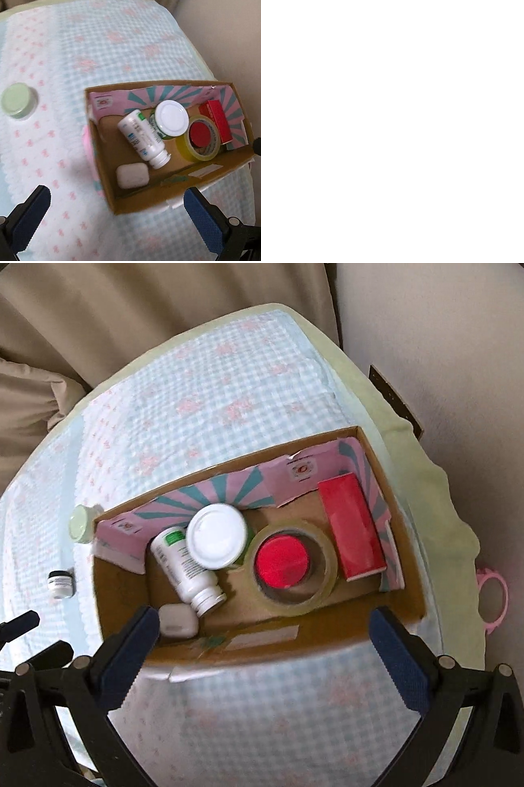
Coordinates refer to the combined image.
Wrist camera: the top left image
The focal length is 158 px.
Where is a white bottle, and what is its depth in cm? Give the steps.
Location: (143, 139)
Edge pixels: (126, 115), (164, 164)
Span in pixels = √((164 - 126)² + (164 - 115)²) = 62 px
True span ≈ 11.5 cm
Distance = focal length × true span / span in pixels = 158 × 11.5 / 62 = 29.3 cm
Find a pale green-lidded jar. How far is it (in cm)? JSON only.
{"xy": [18, 104], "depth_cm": 26.1}
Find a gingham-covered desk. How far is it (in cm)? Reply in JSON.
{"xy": [92, 49], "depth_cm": 35.0}
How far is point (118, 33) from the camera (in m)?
0.38
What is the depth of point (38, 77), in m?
0.31
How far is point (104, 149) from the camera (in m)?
0.30
